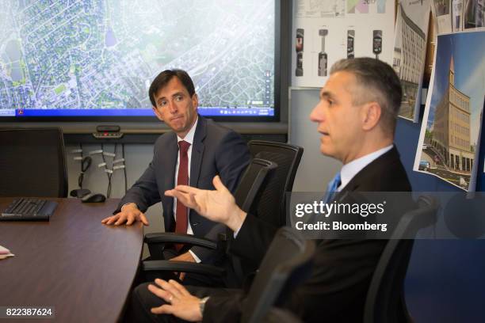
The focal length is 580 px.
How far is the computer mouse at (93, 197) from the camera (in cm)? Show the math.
Edge pixels: (81, 198), (106, 198)
Physical size ≈ 12.7 cm
Size in pixels = 106 − 81 = 25 px
Depth = focal length × physical size ÷ size in pixels = 580 × 12.7 ÷ 25 = 294.6 cm
